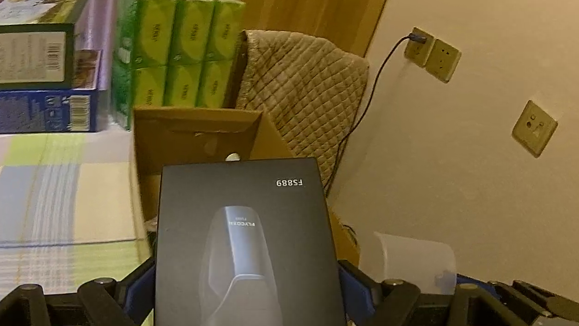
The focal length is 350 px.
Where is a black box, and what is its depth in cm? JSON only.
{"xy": [247, 267], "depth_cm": 13.4}
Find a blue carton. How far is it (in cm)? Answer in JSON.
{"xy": [4, 110], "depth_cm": 50.5}
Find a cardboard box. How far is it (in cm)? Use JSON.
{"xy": [22, 44], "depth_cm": 45.1}
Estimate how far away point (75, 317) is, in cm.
8.5
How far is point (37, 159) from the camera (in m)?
0.515
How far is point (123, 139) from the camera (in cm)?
62.2
